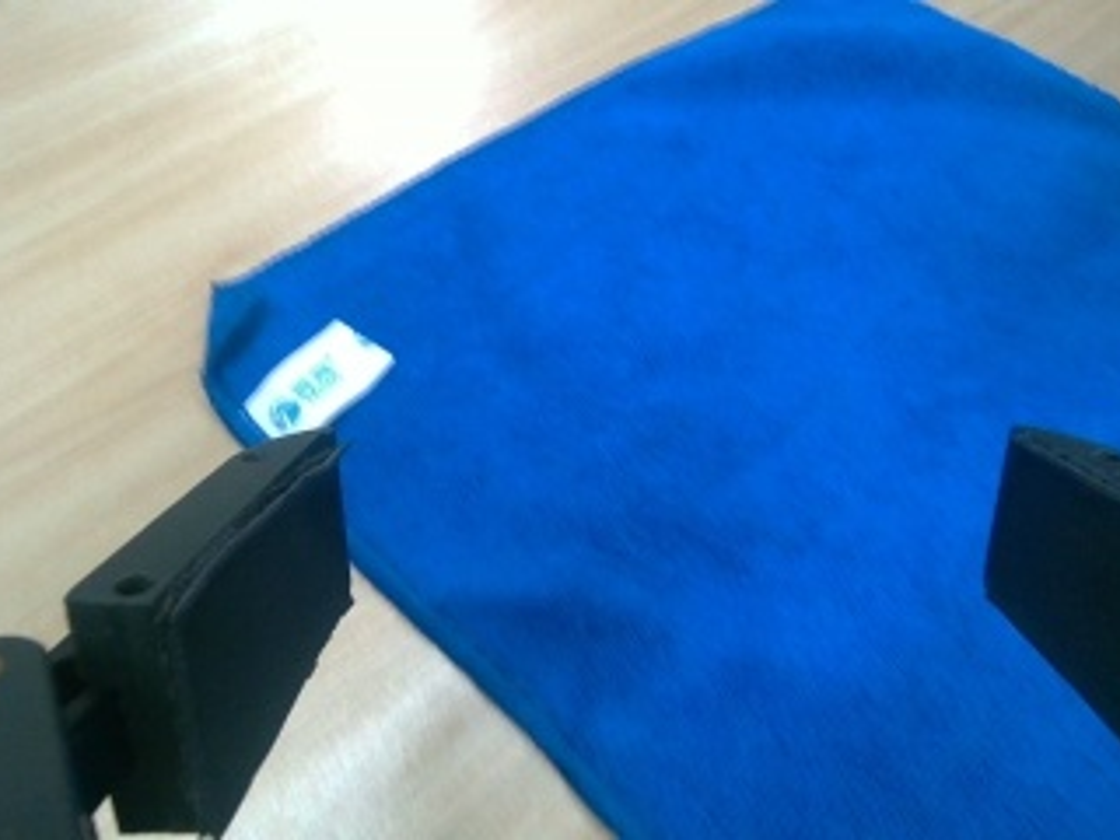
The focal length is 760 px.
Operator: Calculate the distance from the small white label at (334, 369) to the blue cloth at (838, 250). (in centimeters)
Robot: 14.8 centimetres
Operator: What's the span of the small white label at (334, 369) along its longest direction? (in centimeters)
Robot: 3.4 centimetres
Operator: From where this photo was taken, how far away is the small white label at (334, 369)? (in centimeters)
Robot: 19.2 centimetres
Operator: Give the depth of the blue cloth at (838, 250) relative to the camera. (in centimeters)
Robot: 22.7 centimetres
